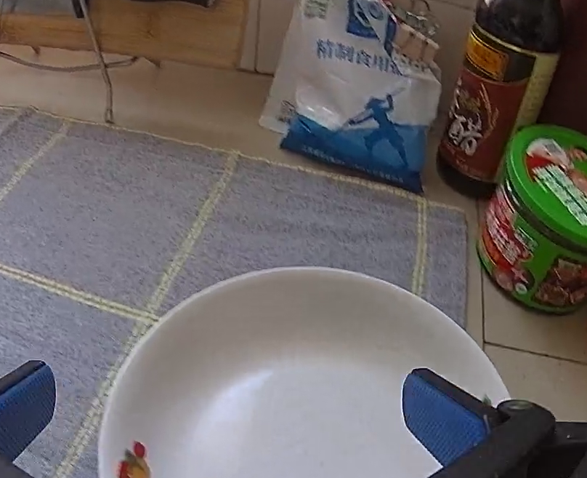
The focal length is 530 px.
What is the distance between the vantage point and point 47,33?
16.09 inches

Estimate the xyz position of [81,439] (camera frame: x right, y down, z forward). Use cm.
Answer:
(-10.3, 10.0, 24.1)

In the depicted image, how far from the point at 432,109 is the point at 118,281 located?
0.842 ft

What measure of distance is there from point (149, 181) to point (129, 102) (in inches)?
4.56

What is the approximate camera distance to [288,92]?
438 mm

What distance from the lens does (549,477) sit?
8.2 centimetres

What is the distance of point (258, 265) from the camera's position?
0.336 m

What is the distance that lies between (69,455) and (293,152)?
0.279 m

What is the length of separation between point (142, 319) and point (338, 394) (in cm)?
11.7

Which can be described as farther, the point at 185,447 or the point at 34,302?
the point at 34,302

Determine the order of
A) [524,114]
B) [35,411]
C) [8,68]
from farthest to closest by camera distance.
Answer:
[8,68] > [524,114] > [35,411]

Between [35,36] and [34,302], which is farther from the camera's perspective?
[35,36]

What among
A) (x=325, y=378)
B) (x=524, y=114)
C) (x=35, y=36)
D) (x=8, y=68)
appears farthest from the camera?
(x=8, y=68)

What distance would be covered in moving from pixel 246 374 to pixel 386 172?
0.194 meters

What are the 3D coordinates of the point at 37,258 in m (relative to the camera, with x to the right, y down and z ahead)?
(-0.163, 0.012, 0.320)

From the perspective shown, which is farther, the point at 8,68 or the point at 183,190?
the point at 8,68

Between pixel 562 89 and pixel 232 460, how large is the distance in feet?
1.055

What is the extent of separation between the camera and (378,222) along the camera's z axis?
0.375m

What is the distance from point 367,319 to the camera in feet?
0.910

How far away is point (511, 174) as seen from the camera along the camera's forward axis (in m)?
0.312

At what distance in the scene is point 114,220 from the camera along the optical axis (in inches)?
13.75

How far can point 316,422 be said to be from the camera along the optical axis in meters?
0.264

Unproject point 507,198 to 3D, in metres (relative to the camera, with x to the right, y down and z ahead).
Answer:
(0.135, -0.025, 0.323)
